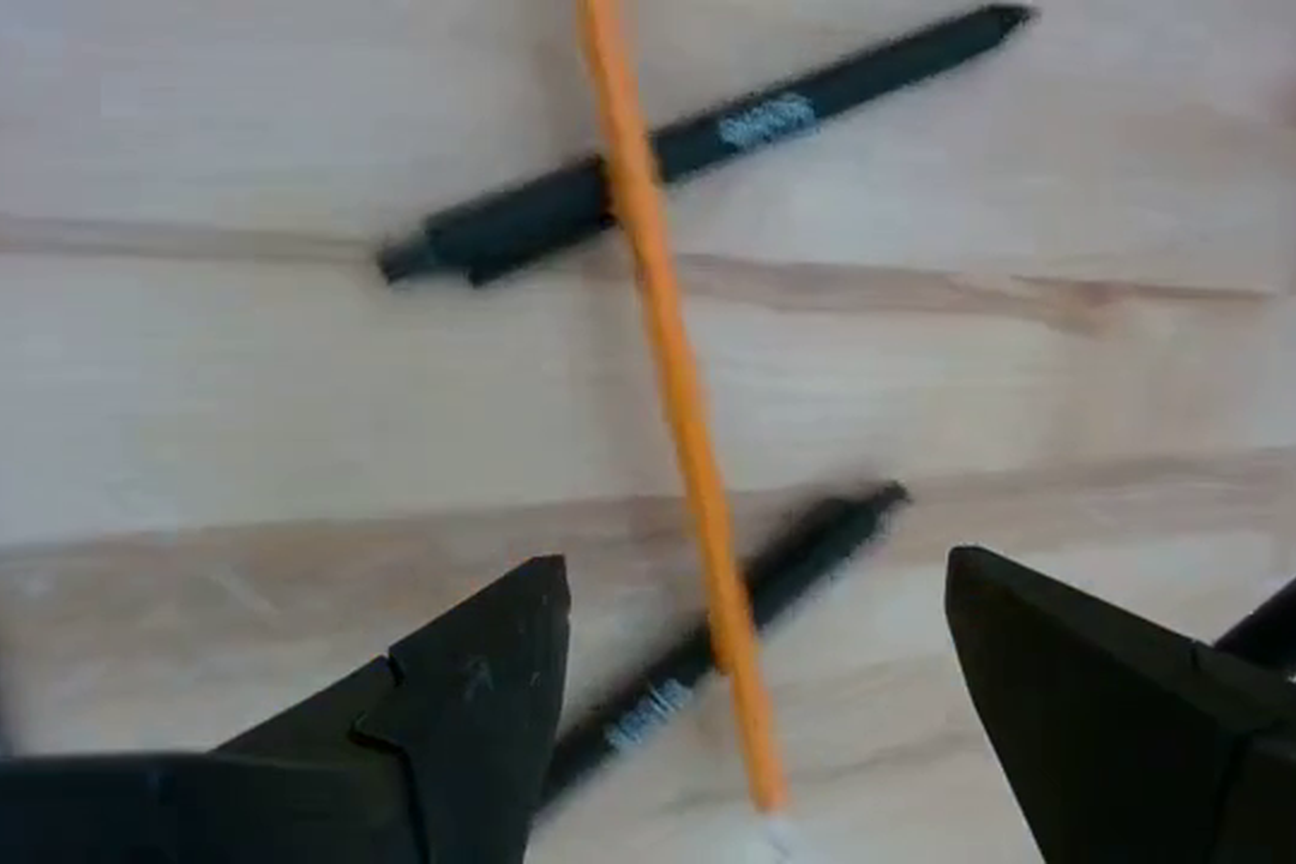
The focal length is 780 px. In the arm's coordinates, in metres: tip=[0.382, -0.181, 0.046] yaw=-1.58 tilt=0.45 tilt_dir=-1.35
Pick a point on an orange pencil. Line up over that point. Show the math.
Orange pencil: pixel (673, 397)
Where the gripper would land: (632, 484)
Offset right in the picture ≈ 0.005 m
Offset up in the picture ≈ 0.019 m
Picture right, in the arm's axes = (cos(yaw), sin(yaw)) = (cos(-1.58), sin(-1.58)) = (-0.009, -1.000)
Picture up, in the arm's axes = (-sin(yaw), cos(yaw)) = (1.000, -0.009)
Move = offset right × picture right + offset up × picture up = 0.005 × (-0.009, -1.000) + 0.019 × (1.000, -0.009) = (0.019, -0.005) m
Target = tip + move = (0.382, -0.181) + (0.019, -0.005) = (0.401, -0.186) m
Length of the move = √(0.019² + (-0.005)²) = 0.01965 m
Lined up before moving (within 0.02 m)? 0.01965 < 0.02, so yes
